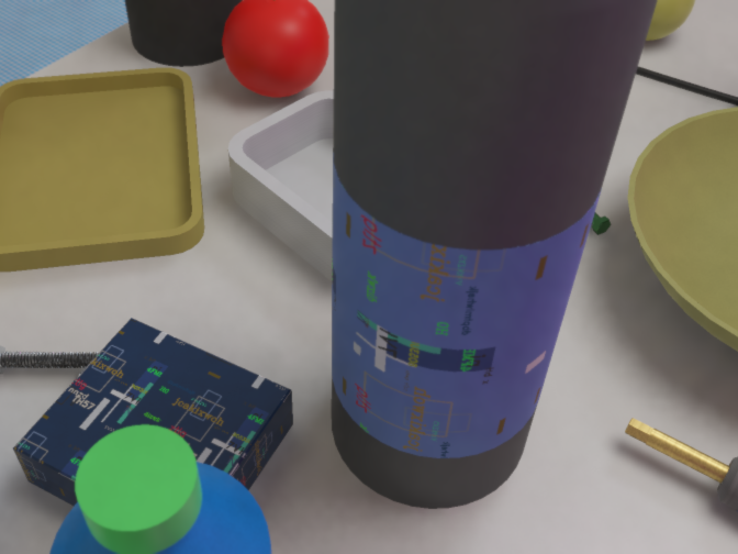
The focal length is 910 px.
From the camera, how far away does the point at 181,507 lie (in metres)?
0.22

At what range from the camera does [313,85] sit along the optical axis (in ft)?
1.91

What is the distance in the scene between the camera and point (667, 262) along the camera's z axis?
0.46 metres

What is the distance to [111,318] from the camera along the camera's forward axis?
0.45 m

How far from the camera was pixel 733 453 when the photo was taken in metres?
0.41

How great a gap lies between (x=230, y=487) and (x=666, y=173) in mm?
321

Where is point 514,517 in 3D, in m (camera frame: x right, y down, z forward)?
(0.061, 0.100, 0.380)

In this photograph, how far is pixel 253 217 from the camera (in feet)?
1.63

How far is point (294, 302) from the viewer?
45.6cm

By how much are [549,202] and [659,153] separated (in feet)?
0.81

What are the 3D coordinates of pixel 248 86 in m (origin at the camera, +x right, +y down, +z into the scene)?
(-0.074, -0.117, 0.552)

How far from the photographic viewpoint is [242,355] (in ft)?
1.42

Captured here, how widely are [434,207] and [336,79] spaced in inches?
1.87

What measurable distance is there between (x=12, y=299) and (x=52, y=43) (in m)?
1.38

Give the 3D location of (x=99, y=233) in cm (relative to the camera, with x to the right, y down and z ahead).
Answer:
(-14.4, -2.3, 48.1)

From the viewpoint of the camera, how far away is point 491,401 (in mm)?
329

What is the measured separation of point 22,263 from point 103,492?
0.27m
